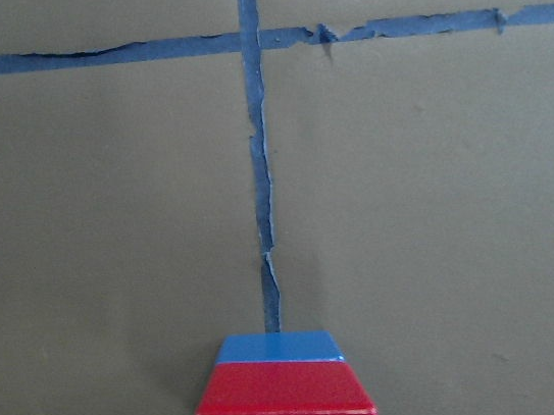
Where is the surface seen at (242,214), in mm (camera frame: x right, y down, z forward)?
(-17, 3, 230)

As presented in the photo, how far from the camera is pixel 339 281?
0.230 m

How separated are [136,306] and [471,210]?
16.9 cm

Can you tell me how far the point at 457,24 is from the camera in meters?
0.237

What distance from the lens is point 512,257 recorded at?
0.764 feet

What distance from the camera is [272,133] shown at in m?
0.232

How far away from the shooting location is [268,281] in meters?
0.229

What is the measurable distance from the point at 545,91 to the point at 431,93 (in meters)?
0.057

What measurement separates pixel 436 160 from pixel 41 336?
20.8 centimetres

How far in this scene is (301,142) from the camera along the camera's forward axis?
0.763 feet

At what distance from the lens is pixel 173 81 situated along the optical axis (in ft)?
0.762

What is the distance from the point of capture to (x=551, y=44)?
23.8cm

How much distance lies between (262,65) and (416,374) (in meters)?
0.167

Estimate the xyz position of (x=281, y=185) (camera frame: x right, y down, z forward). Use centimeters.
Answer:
(0.2, -1.1, 23.1)

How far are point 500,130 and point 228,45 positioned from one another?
0.141m

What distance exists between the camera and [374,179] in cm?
23.3

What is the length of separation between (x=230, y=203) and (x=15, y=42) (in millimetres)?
134

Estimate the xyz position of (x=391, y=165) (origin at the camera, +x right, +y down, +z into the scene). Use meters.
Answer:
(0.056, -0.021, 0.233)
